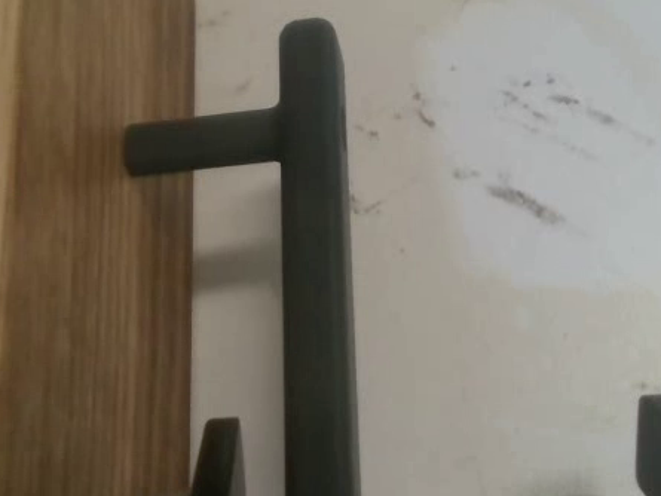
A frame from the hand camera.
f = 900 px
| the handle at x=317, y=317 depth estimate (m) | 0.209 |
| distance from camera to point x=419, y=70 (m) | 0.291 |
| distance from camera to point x=580, y=137 (m) | 0.274 |
| viewer distance to point x=395, y=49 (m) | 0.295 |
| depth to point x=86, y=432 (m) | 0.187 |
| sensor-to-point x=91, y=478 distance (m) | 0.188 |
| point x=199, y=21 depth (m) | 0.312 |
